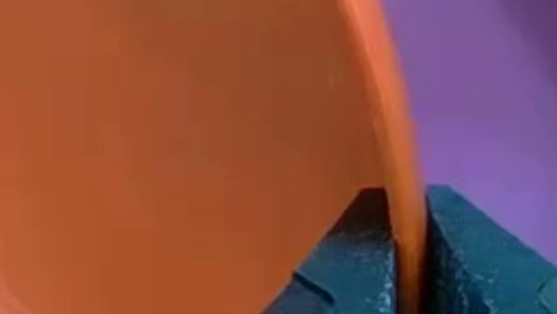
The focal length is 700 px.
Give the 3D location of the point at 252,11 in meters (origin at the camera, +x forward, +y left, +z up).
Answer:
(0.117, 0.004, 0.024)

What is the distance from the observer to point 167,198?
153 millimetres

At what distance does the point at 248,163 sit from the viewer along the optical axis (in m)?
0.133

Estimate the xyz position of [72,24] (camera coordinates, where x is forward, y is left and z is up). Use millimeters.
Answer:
(154, 44, 29)

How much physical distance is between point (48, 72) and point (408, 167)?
0.106 m

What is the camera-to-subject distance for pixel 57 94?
0.165 metres

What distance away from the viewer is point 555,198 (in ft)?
0.735

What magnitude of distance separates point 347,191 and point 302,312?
5.0cm

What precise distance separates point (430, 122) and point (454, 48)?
0.027 m

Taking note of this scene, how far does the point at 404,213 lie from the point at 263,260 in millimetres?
57

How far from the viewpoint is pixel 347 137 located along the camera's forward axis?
0.363 ft

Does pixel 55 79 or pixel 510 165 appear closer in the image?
pixel 55 79

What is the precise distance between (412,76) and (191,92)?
0.121m

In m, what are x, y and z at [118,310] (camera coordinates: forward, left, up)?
(0.169, 0.037, -0.035)

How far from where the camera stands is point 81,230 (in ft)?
0.567

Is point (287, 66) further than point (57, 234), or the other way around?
point (57, 234)

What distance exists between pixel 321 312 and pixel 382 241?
0.76 inches

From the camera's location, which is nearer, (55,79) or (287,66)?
(287,66)

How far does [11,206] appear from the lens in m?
0.184

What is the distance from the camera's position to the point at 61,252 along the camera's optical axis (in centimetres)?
17.8

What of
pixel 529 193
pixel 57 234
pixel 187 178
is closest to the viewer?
pixel 187 178

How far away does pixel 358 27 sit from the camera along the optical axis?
8.2 cm

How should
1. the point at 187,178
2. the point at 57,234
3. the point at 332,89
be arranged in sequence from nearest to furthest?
the point at 332,89
the point at 187,178
the point at 57,234
